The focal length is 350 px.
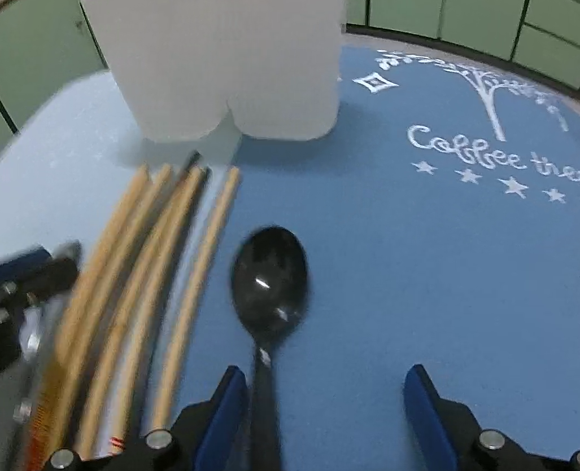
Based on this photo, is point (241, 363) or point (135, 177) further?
point (135, 177)

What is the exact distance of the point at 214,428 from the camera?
3.10 inches

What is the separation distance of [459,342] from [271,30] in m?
0.170

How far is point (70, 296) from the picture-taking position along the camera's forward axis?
0.529 feet

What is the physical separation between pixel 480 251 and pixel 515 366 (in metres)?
0.059

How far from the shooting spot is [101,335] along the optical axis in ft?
0.468

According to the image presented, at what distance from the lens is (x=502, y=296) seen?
0.134 meters

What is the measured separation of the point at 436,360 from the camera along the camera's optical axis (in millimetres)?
122

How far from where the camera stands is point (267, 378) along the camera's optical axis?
4.91 inches

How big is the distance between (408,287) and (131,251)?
138 mm

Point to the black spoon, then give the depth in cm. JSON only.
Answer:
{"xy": [270, 292], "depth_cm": 13.3}

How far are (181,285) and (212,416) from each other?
85 mm

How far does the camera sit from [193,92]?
20.1cm

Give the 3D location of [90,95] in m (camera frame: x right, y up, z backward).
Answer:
(-0.225, 0.165, -0.320)

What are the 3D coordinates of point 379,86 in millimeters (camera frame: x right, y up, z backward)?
(66, 118, -245)

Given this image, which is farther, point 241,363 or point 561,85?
point 561,85

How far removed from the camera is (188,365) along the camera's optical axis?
13.3cm

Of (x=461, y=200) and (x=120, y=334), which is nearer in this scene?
(x=120, y=334)
